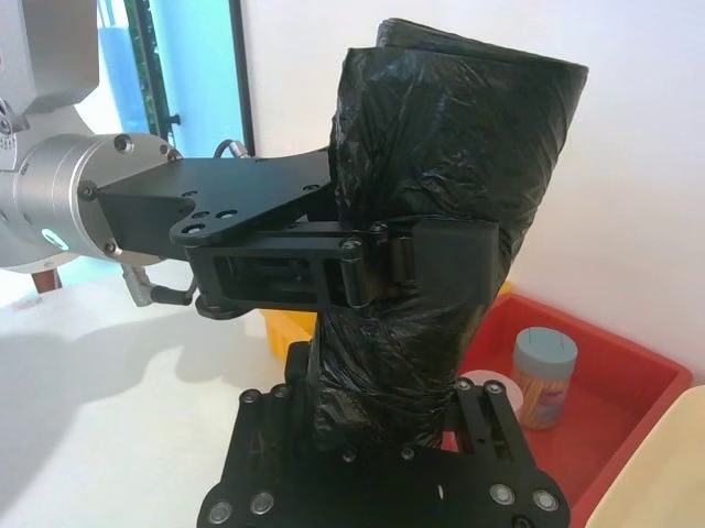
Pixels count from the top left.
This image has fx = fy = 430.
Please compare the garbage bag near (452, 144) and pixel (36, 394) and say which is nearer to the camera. the garbage bag near (452, 144)
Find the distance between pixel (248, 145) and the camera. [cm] 93.4 cm
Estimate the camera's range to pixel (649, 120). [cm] 34.0 cm
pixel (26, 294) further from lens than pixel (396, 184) yes
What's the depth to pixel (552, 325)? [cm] 42.6 cm
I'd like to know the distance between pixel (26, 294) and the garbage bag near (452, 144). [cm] 70.4 cm
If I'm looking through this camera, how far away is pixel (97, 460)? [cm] 37.3 cm
